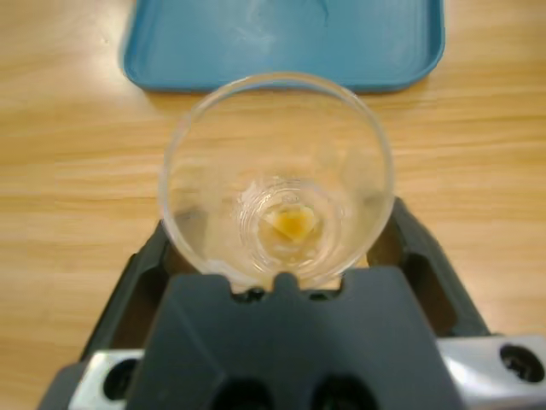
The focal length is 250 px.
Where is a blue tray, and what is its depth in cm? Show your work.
Pixel: (186, 44)
Endpoints: (126, 45), (444, 45)
Span in pixels = 444 − 126 = 318 px
Real span ≈ 24.3 cm
Depth = focal length × real span ÷ span in pixels = 250 × 24.3 ÷ 318 = 19.1 cm
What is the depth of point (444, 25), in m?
0.165
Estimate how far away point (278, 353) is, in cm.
4.4
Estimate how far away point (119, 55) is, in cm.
21.8
